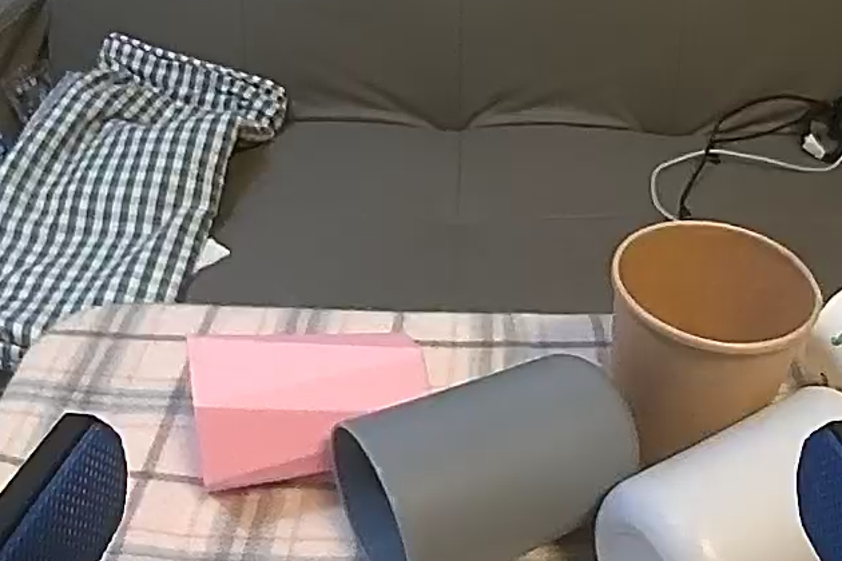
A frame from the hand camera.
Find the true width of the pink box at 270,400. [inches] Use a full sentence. The width across the pink box at 270,400 works out to 2.2 in.
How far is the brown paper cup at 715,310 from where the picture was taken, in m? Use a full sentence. Along the camera's viewing axis, the brown paper cup at 715,310 is 0.371 m out.
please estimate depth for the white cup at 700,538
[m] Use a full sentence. The camera is separated from the white cup at 700,538 by 0.244 m.
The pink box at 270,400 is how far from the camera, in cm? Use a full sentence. From the lens, the pink box at 270,400 is about 30.4 cm away.
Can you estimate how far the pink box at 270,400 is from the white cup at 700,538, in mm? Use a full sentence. As the crow flies, the white cup at 700,538 to the pink box at 270,400 is 166 mm.
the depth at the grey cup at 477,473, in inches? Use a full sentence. The camera sees the grey cup at 477,473 at a depth of 10.5 in.
